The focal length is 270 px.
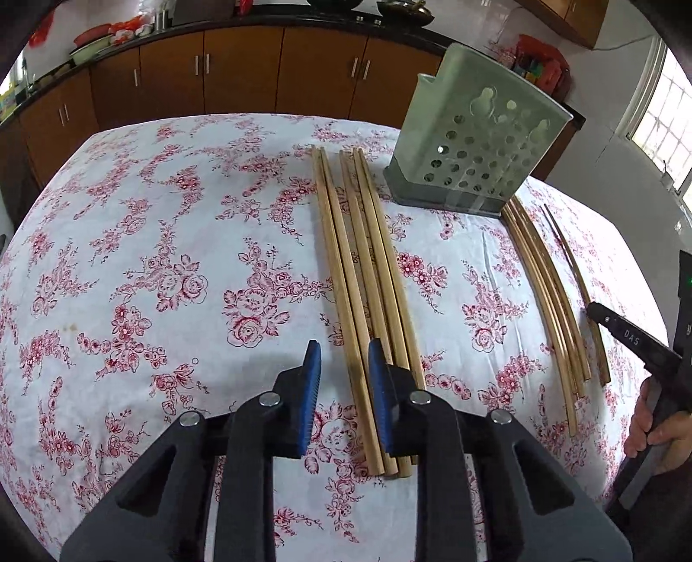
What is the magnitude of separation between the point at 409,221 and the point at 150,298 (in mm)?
196

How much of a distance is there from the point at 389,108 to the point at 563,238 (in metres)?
1.22

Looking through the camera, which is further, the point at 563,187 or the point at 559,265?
the point at 563,187

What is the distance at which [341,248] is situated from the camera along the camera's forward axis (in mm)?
173

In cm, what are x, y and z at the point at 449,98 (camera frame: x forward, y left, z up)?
(13.7, -6.9, 12.1)

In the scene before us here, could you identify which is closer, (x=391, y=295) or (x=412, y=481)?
(x=412, y=481)

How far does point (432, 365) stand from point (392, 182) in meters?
0.16

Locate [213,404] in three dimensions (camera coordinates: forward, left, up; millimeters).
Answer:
(108, 64, -60)

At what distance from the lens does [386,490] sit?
0.328 feet

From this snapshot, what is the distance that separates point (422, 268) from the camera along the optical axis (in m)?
0.18

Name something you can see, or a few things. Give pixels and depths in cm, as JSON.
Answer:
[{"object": "green perforated utensil holder", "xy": [471, 143], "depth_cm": 17.0}]

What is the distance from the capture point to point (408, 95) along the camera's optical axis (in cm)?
109.6

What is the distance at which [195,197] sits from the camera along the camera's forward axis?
0.18 m

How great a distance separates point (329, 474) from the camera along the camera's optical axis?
0.10 meters

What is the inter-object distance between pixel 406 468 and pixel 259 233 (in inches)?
6.53

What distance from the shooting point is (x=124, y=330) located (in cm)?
11.3

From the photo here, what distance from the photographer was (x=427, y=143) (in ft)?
0.57

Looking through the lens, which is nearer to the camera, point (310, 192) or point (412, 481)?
point (412, 481)
